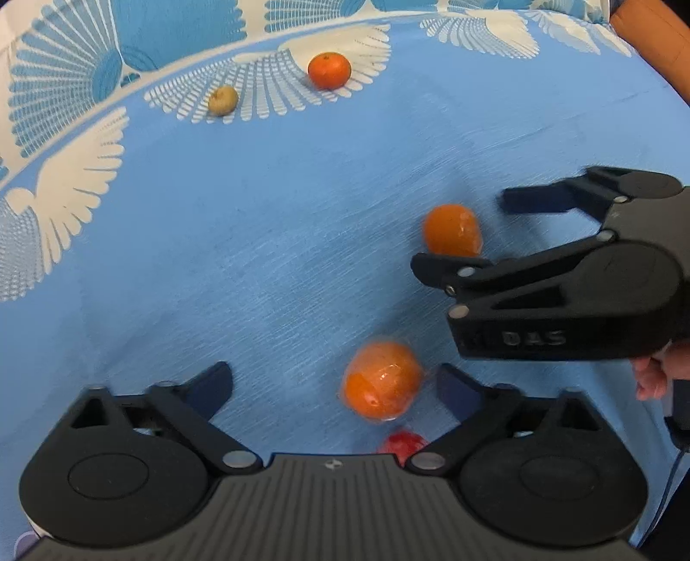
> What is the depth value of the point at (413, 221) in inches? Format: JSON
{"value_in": 7.6}
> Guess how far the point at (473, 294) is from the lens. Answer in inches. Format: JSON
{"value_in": 4.6}
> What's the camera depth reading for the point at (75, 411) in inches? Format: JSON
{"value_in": 2.6}
